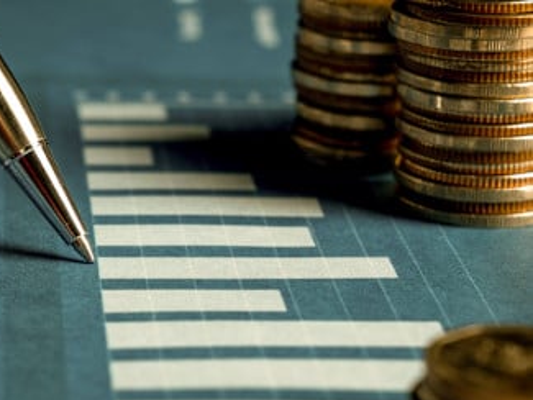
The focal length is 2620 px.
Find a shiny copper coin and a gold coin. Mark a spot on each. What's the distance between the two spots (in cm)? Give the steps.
Shiny copper coin: at (345, 45), depth: about 52.0 cm
Gold coin: at (343, 86), depth: about 52.3 cm
Gap in the image plane: about 0.8 cm
Depth gap = 52.3 - 52.0 = 0.3 cm
Straight-line distance = sqrt(gap in the image plane^2 + depth gap^2) = sqrt(0.8^2 + 0.3^2) = 0.9 cm
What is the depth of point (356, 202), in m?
0.51
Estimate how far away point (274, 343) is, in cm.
43.6
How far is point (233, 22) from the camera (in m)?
0.65
